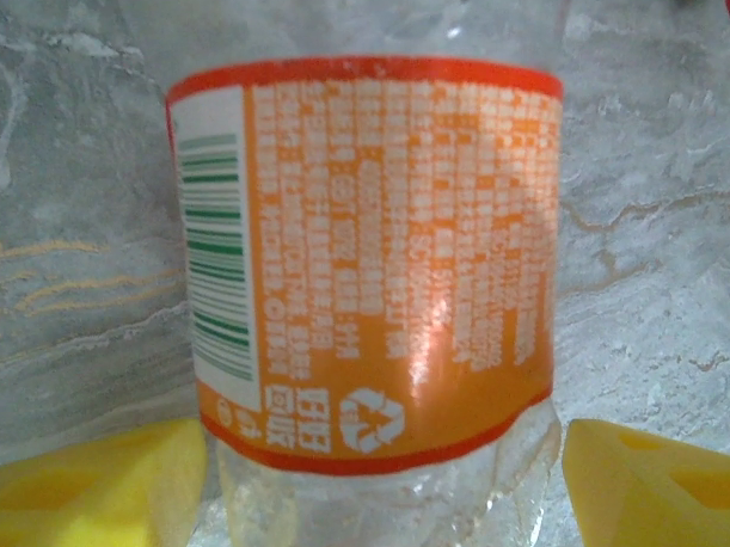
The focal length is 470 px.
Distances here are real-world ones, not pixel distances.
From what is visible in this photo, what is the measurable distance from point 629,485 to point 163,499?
7.4 centimetres

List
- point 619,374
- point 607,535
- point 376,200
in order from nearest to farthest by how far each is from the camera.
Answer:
point 376,200 → point 607,535 → point 619,374

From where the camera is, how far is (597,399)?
129 millimetres

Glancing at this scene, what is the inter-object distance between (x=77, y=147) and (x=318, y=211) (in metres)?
0.068

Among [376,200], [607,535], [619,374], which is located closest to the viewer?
[376,200]

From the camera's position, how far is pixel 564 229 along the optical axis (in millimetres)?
119

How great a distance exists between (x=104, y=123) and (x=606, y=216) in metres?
0.118

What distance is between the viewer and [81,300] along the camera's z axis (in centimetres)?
9.1

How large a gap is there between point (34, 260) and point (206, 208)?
5.9cm

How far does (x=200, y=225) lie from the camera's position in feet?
0.168

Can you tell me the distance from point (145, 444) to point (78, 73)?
0.067 meters

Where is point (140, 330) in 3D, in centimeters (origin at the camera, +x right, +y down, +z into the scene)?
(-4.5, 1.1, 9.4)

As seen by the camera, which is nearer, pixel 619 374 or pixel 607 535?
pixel 607 535

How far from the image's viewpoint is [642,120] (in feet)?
0.398

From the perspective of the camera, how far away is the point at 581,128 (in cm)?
11.6

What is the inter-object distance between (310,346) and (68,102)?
74 mm

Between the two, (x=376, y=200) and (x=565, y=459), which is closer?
(x=376, y=200)

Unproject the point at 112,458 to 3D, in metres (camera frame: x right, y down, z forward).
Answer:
(-0.039, 0.029, 0.074)

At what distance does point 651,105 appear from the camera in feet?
0.399

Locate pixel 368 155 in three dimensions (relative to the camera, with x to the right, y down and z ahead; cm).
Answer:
(0.0, -1.1, 4.3)

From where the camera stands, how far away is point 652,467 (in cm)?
6.8

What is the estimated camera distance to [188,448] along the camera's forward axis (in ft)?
0.285

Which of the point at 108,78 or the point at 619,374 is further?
the point at 619,374
